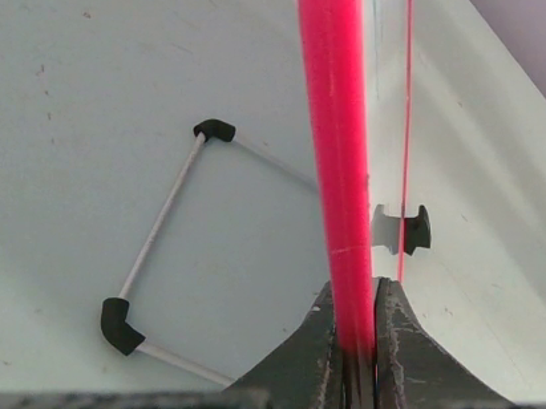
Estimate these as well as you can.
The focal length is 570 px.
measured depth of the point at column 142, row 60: 36.1 cm
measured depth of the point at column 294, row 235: 34.5 cm
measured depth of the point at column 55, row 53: 33.1 cm
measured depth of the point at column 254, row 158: 36.5 cm
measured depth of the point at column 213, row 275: 30.2 cm
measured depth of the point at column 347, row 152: 7.8 cm
